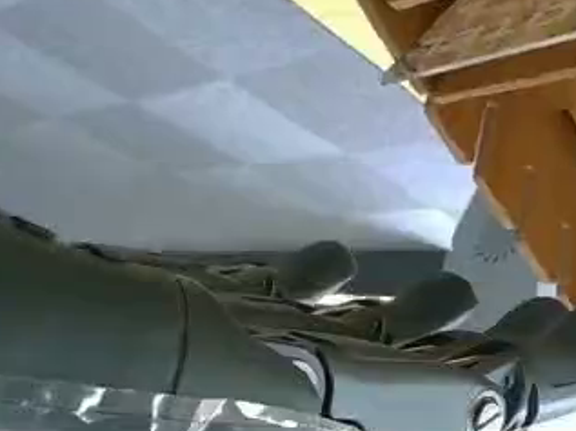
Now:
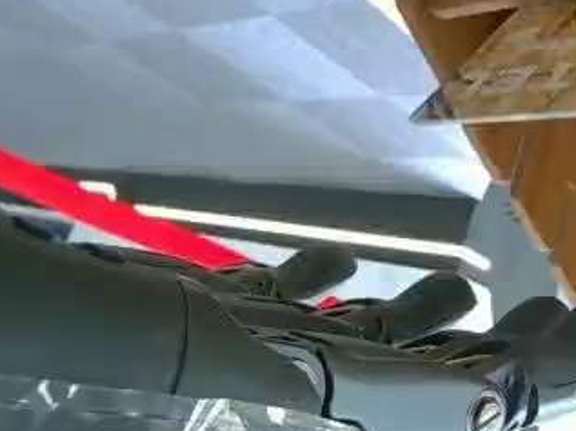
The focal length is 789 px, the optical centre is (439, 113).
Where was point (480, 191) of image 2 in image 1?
[448, 238]
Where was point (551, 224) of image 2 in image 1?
[515, 204]
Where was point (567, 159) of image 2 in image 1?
[525, 143]
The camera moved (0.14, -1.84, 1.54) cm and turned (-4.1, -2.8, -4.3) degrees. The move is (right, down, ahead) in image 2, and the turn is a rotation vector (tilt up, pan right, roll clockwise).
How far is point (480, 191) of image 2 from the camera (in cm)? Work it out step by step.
Match in image 1: (448, 238)
Lens distortion: small
Corrected for the turn = (448, 238) rotated by (4.1, 2.8, 4.3) degrees = (479, 183)
Shift in y = 183 - 191 = -8 px, too small to triangulate
Depth by eye ≈ 294.2 cm
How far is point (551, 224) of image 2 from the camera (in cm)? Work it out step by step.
Match in image 1: (515, 204)
Lens distortion: small
Corrected for the turn = (515, 204) rotated by (4.1, 2.8, 4.3) degrees = (549, 154)
Shift in y = 154 - 224 = -70 px
Pixels from centre = 154 - 113 = 41 px
Depth = (focal length * move down - pixels from centre * move ahead) / shift = (789 * (-1.84) - 41 * 1.54) / (-70) = (-1451.76 - 63.14) / (-70) = -1514.9 / (-70) = 21.6 cm
